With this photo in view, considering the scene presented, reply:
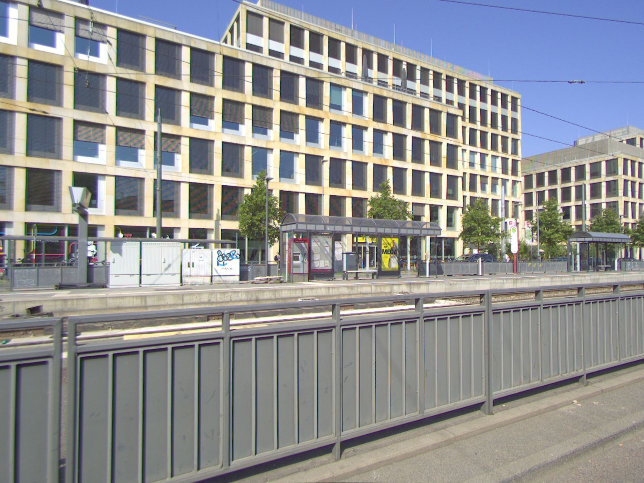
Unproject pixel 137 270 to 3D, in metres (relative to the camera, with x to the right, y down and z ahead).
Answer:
(-7.37, 1.11, 16.22)

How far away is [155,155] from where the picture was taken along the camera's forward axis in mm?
28180

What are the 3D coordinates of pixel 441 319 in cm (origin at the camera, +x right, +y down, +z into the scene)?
(215, 134, 700)

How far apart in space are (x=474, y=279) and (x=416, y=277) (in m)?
2.74

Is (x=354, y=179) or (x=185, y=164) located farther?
(x=354, y=179)

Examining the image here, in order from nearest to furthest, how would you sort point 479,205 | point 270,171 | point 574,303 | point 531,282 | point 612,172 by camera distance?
1. point 574,303
2. point 531,282
3. point 270,171
4. point 479,205
5. point 612,172

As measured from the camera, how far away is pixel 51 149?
29796 mm

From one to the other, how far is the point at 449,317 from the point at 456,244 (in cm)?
4427

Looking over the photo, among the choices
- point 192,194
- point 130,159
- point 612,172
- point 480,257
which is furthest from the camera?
point 612,172

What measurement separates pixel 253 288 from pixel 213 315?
3.03 m

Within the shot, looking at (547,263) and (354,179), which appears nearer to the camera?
(547,263)

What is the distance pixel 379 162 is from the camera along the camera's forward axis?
4371cm

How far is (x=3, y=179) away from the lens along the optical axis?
1121 inches

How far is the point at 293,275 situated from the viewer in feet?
59.9

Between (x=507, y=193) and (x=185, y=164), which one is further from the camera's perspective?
(x=507, y=193)

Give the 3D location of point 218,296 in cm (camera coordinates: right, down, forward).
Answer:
(-328, 166, 1278)

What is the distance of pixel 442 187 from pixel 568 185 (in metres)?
44.4

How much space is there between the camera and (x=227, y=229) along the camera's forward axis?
41843 millimetres

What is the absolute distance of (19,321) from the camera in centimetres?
971

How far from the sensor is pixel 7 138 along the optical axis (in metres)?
28.7

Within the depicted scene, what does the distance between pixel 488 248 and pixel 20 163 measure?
5053 cm

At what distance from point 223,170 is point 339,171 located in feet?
39.6

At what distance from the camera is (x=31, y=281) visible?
1480cm
